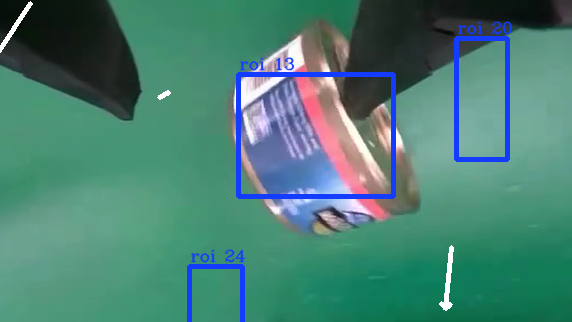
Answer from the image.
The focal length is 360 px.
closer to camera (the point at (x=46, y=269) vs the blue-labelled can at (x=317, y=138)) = The blue-labelled can at (x=317, y=138)
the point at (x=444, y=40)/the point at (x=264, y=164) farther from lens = The point at (x=264, y=164)
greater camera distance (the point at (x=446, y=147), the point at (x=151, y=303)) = The point at (x=151, y=303)
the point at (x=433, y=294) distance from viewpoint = 0.208 metres
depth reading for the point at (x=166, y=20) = 0.211 metres
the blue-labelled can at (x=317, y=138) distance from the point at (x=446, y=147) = 0.104 metres
